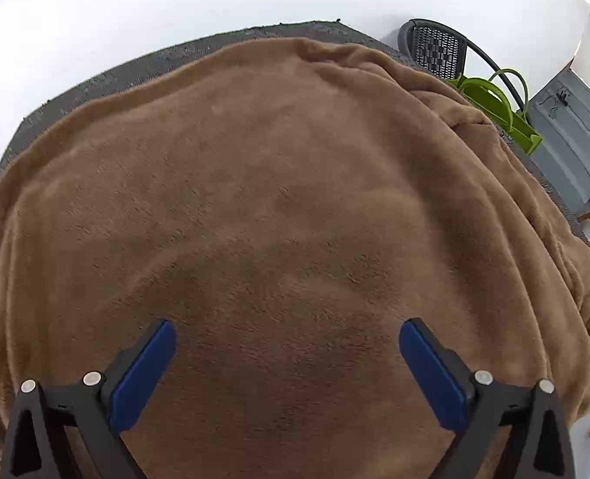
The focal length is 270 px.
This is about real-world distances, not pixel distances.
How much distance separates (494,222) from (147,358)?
0.201 meters

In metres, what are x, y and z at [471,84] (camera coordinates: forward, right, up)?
(0.432, 0.402, 0.352)

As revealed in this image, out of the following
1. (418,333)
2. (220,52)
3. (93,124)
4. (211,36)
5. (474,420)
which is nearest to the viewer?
(474,420)

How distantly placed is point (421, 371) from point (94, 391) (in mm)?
109

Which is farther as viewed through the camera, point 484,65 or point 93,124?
point 484,65

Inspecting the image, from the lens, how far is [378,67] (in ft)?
0.760

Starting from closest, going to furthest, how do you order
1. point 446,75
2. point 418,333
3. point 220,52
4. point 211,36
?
point 418,333 < point 220,52 < point 211,36 < point 446,75

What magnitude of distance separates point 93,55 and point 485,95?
33.35 inches

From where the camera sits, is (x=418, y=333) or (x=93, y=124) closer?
(x=418, y=333)

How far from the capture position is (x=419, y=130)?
7.04 inches

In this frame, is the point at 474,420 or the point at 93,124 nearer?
the point at 474,420

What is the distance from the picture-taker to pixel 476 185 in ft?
0.501

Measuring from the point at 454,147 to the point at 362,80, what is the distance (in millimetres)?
107

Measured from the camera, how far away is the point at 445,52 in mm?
582

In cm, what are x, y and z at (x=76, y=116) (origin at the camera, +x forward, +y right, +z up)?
(18.4, -22.3, 12.9)

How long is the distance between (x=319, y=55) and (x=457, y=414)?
337 millimetres

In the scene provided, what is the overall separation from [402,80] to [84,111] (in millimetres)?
334

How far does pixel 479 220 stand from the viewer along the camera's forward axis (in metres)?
0.143

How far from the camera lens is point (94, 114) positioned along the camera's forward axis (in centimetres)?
19.2

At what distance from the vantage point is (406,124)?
0.599 feet

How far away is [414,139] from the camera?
0.178 metres

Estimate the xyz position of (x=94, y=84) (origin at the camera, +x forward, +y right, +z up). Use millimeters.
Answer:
(277, -311, 246)

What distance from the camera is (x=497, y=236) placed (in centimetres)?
13.5
